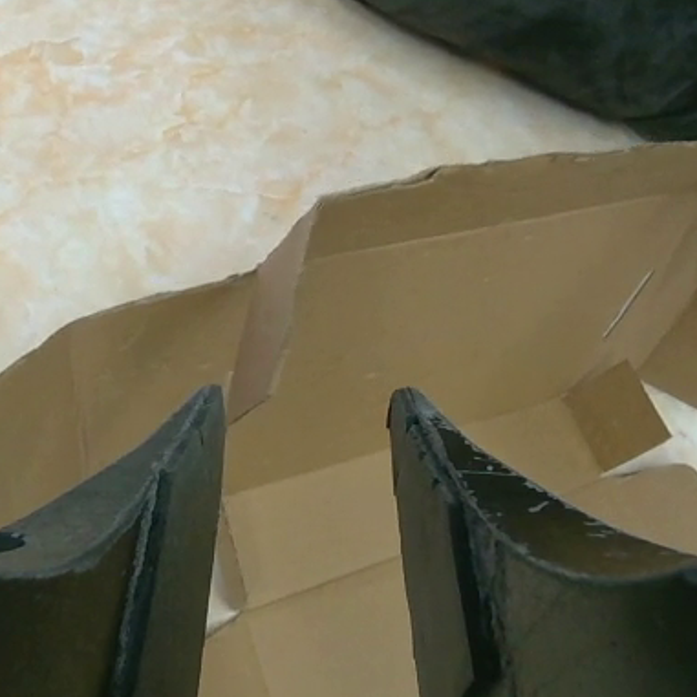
lateral correction for the paper box at [531, 289]:
right
TCP to the paper box at [531, 289] along tool axis:
5.9 in
